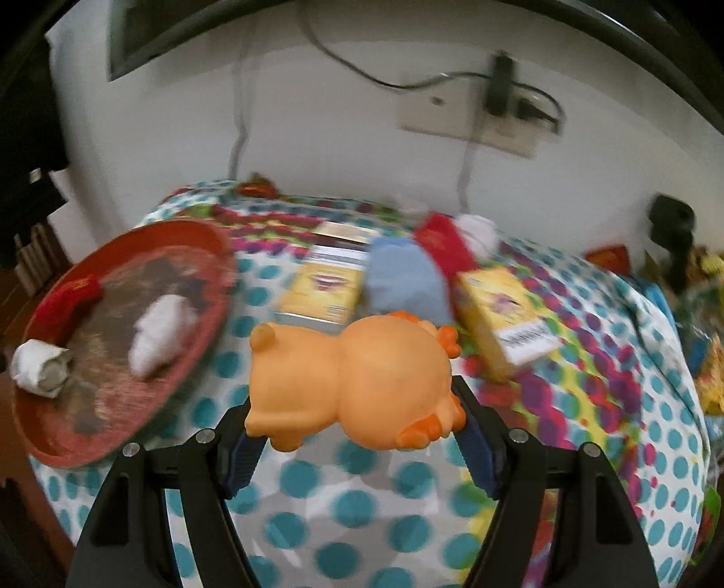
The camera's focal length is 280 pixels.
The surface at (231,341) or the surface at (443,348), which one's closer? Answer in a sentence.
In this photo, of the surface at (443,348) and the surface at (231,341), the one closer to the camera is the surface at (443,348).
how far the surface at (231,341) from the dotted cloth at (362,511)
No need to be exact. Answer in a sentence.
The Euclidean distance from the surface at (231,341) to the dotted cloth at (362,511) measures 6 inches.
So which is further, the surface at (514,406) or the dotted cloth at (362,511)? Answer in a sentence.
Of the two, the surface at (514,406) and the dotted cloth at (362,511), the farther is the surface at (514,406).
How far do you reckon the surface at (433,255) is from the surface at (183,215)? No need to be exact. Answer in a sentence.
Measured in 3D, the distance from the surface at (433,255) to the surface at (183,215) is 14 inches.
